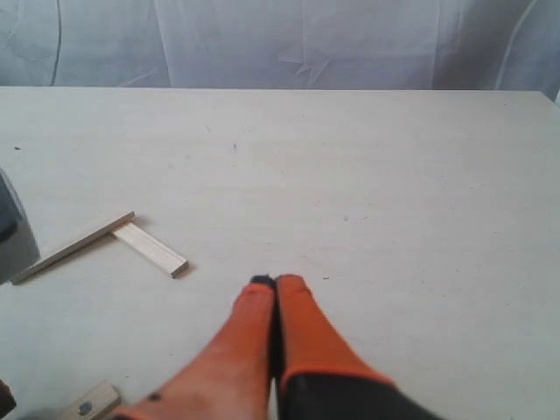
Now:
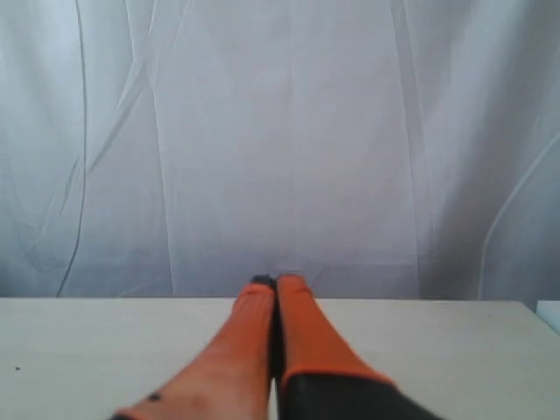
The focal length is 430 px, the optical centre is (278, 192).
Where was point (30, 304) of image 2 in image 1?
[22, 92]
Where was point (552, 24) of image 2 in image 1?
out of view
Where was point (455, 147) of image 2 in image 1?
out of view
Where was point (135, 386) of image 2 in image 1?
[140, 166]
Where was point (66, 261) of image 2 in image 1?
[52, 50]
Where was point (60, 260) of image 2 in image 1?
[46, 49]
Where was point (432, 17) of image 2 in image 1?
out of view
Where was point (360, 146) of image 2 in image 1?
out of view
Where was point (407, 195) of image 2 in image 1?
out of view
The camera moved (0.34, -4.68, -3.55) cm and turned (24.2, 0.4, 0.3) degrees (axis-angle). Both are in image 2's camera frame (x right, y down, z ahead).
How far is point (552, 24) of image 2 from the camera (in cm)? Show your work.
Match in image 1: out of view, so can't triangulate
Estimated depth ≈ 71.9 cm
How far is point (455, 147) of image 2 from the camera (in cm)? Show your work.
Match in image 1: out of view, so can't triangulate
Estimated depth ≈ 78.3 cm
